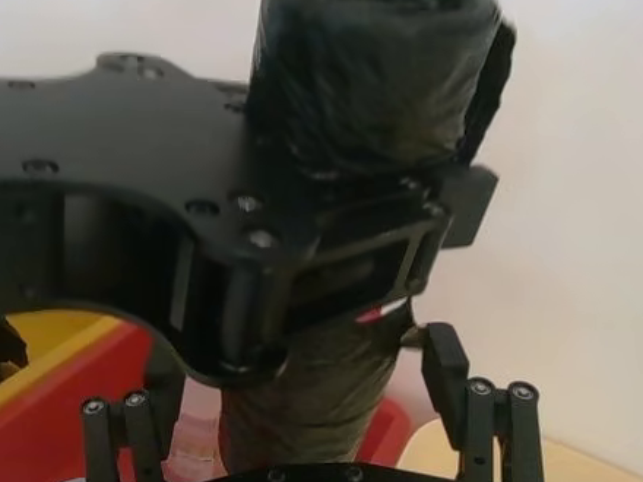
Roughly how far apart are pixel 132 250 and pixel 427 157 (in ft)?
0.191

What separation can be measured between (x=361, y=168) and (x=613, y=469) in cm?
29.3

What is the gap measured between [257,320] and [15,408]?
248mm

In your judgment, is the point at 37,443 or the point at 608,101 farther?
the point at 37,443

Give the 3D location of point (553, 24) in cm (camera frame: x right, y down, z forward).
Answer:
(9.9, -9.3, 24.8)

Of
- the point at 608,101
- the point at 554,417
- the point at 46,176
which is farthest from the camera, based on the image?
the point at 554,417

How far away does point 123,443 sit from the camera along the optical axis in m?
0.125

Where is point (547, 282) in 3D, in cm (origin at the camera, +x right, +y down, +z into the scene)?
(11.4, 2.1, 30.1)

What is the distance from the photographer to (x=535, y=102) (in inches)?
10.47

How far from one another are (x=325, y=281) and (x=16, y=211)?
0.055 metres

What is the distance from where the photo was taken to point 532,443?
12.1cm

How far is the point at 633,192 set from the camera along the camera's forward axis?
265 millimetres

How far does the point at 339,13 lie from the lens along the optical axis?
0.294ft

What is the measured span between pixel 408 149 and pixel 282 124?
0.029 meters

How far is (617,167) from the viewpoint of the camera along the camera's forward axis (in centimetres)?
26.3

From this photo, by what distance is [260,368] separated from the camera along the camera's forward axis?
89mm

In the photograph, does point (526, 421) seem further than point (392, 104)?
Yes

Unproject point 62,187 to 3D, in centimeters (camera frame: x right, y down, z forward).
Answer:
(-4.3, -0.9, 9.2)

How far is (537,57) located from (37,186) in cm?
23.1

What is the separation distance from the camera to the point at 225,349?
0.087 meters

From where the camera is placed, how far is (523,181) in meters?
0.284

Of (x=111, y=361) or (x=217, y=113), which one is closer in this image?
(x=217, y=113)

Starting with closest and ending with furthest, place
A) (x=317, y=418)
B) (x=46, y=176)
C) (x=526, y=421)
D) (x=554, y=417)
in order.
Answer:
(x=46, y=176)
(x=526, y=421)
(x=317, y=418)
(x=554, y=417)
